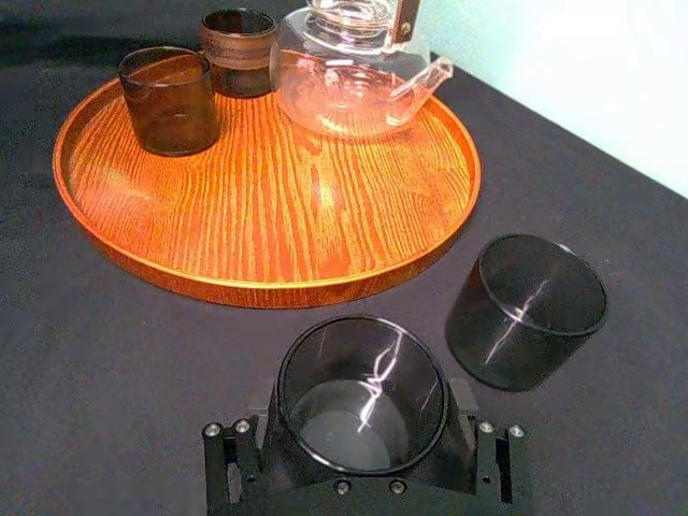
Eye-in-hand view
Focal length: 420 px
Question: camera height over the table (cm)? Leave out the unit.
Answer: 20.5

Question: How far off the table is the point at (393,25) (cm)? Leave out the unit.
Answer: 9.8

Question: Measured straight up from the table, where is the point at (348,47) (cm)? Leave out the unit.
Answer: 7.7

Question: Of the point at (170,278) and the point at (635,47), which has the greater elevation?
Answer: point at (635,47)

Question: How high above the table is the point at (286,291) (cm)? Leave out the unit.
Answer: 1.8

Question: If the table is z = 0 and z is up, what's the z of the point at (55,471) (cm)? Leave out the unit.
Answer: 0.0

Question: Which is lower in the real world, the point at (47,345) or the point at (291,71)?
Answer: point at (47,345)

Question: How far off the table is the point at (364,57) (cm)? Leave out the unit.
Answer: 7.3

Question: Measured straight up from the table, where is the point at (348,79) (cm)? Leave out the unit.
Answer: 5.8

